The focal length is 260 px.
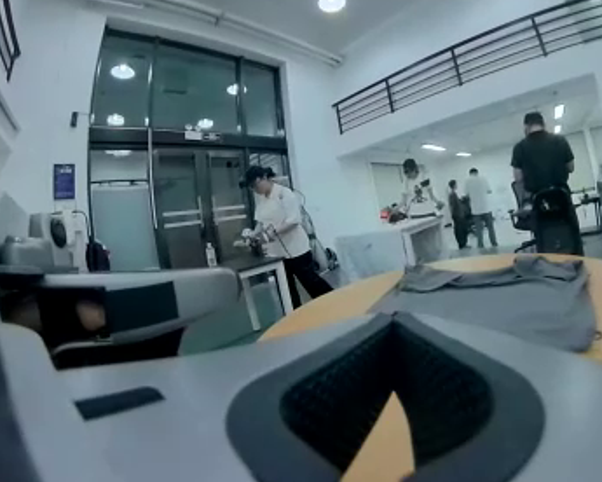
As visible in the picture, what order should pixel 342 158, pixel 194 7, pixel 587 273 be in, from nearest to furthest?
pixel 587 273
pixel 194 7
pixel 342 158

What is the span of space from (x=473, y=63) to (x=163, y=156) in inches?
213.18

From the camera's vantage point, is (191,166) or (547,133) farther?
(191,166)

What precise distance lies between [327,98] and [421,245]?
4.353 metres

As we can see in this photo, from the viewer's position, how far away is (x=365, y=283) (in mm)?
1015

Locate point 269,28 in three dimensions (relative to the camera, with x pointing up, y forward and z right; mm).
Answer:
(4038, 4320, -909)

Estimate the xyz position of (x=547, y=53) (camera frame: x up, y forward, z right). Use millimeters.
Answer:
(2716, 2056, 3452)

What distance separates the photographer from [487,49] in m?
2.803

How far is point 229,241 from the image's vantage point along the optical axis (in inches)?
190.05

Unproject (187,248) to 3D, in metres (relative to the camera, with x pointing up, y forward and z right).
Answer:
(-0.159, 4.414, -1.823)

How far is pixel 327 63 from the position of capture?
18.497 feet

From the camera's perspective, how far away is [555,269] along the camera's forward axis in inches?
18.52

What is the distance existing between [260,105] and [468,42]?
14.107 feet

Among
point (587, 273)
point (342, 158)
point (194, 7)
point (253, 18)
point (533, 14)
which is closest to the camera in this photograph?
point (587, 273)

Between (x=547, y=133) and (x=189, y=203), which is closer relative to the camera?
(x=547, y=133)

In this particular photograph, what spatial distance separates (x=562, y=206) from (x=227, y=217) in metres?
4.740

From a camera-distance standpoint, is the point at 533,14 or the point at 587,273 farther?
the point at 533,14

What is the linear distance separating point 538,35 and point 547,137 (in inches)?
119.95

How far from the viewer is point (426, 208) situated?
320.6 centimetres

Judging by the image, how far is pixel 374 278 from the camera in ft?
3.450

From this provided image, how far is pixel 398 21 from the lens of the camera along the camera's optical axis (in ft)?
13.275

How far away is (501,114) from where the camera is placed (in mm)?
3407

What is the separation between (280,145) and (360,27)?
3412 mm
